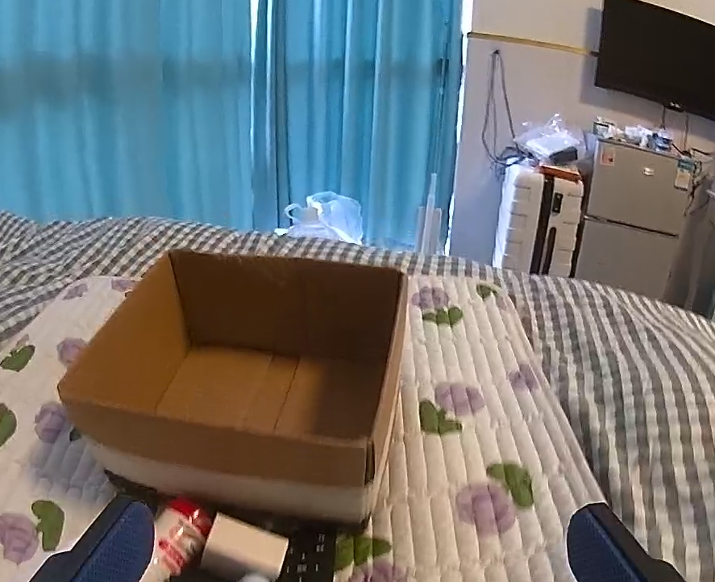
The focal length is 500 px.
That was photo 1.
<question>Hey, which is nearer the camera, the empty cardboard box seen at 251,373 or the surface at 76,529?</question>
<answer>The surface at 76,529.</answer>
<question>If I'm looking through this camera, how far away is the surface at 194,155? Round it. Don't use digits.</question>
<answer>Six feet.</answer>
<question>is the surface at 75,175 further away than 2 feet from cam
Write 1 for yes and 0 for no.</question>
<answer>1</answer>
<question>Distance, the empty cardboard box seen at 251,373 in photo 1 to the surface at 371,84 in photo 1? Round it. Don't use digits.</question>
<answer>Seven feet.</answer>
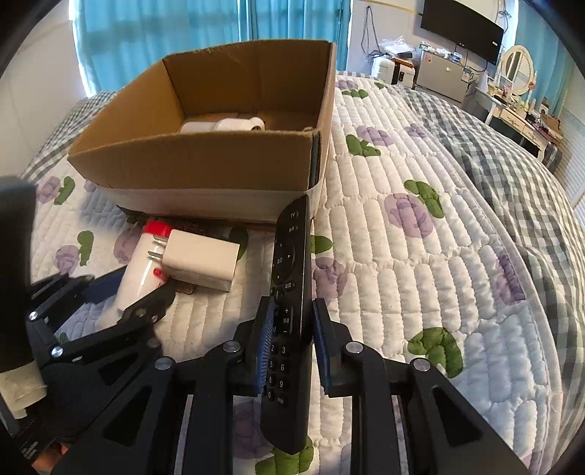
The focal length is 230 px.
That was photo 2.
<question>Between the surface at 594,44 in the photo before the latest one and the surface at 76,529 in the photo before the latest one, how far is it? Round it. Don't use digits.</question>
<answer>Eight feet.</answer>
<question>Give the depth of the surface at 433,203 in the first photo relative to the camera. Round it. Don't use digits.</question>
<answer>Eight feet.</answer>
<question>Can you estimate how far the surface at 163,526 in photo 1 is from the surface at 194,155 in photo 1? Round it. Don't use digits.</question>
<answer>Six feet.</answer>
